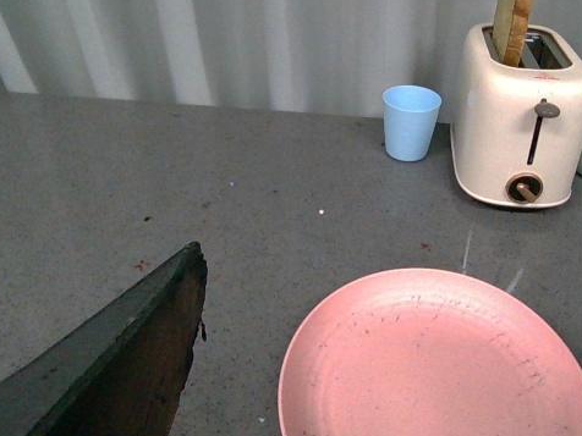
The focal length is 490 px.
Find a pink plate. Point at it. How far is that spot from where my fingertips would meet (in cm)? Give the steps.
Where the fingertips would meet: at (404, 261), depth ≈ 10.2 cm
Pink plate: at (408, 356), depth ≈ 40.5 cm
Forward = object depth - fingertip depth = 40.5 - 10.2 = 30.3 cm
Right of the fingertips ≈ 3.1 cm
Down from the fingertips ≈ 14.3 cm
Total distance = sqrt(forward^2 + right^2 + down^2) = sqrt(30.3^2 + 3.1^2 + 14.3^2) = 33.6 cm
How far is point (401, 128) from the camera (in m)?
0.636
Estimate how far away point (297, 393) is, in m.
0.363
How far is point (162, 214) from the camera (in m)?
0.556
